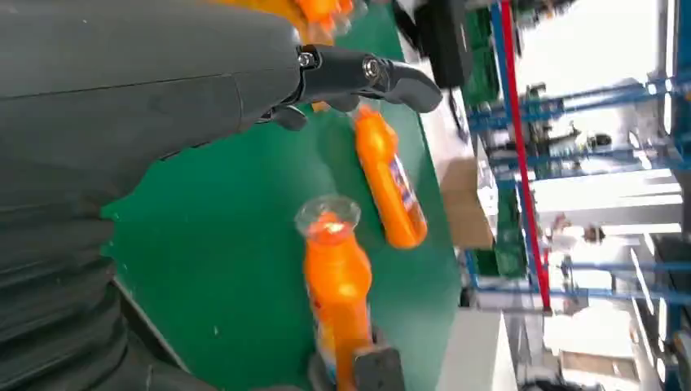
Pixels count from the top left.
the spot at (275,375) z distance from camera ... 0.380 m
